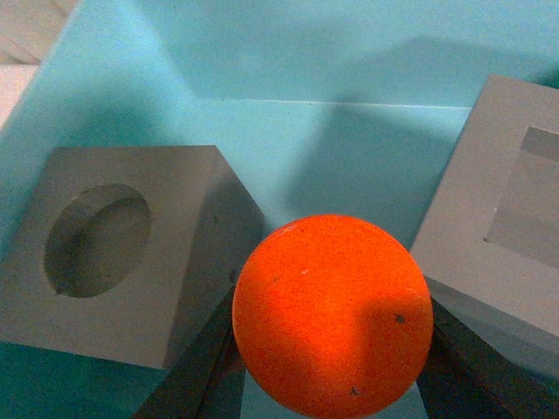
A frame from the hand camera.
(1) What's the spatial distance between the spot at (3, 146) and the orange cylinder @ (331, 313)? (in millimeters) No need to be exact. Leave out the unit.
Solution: 162
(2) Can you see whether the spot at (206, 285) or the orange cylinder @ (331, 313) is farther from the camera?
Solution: spot at (206, 285)
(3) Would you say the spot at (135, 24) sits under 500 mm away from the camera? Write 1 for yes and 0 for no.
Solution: 1
